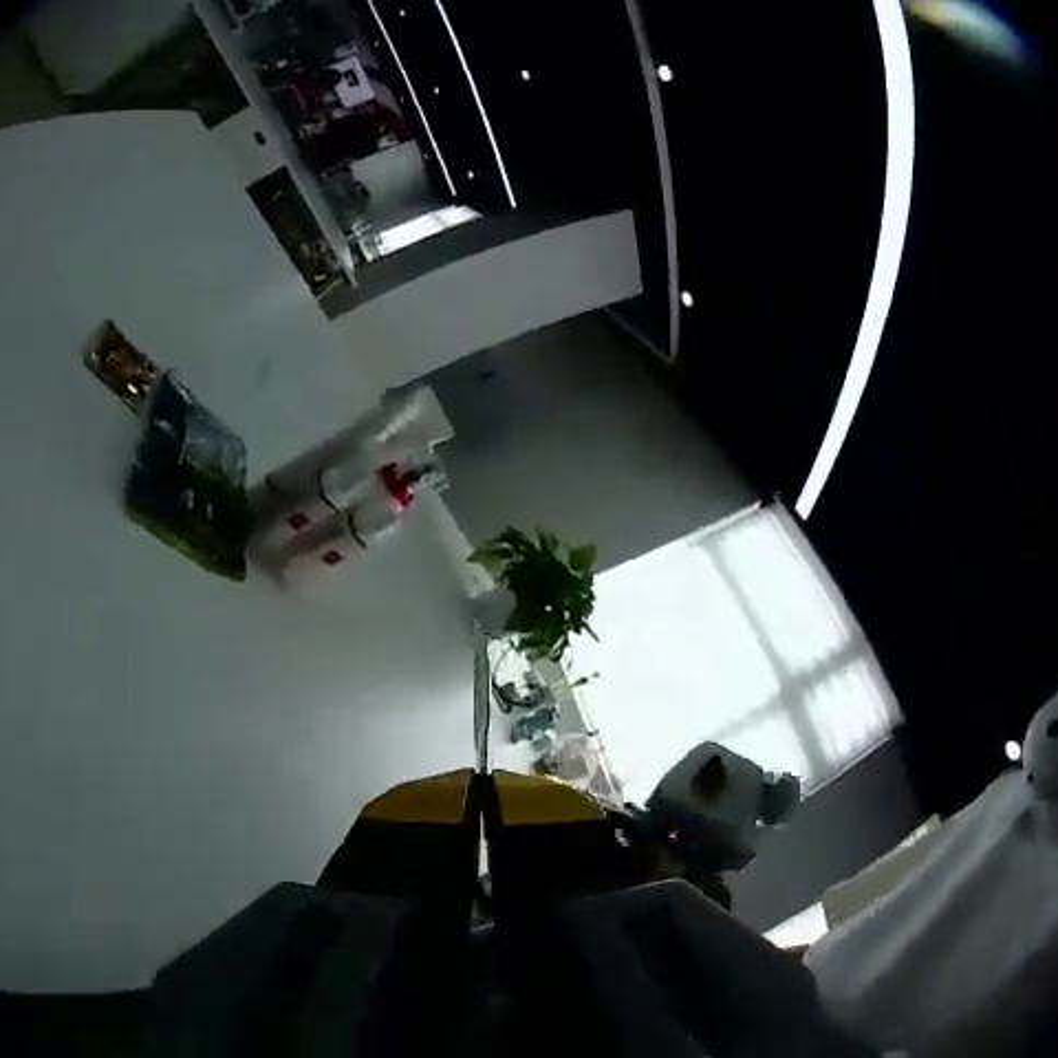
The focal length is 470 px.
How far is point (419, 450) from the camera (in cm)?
37.2
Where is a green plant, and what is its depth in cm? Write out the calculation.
Location: (547, 574)
Endpoints: (522, 531), (573, 634)
Apparent size = √((573 − 522)² + (634 − 531)²) = 115 px
Physical size ≈ 31.1 cm
Distance from the camera = focal length × physical size / apparent size = 470 × 31.1 / 115 = 127.1 cm
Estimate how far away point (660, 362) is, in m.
3.309
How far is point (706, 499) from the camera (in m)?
2.734
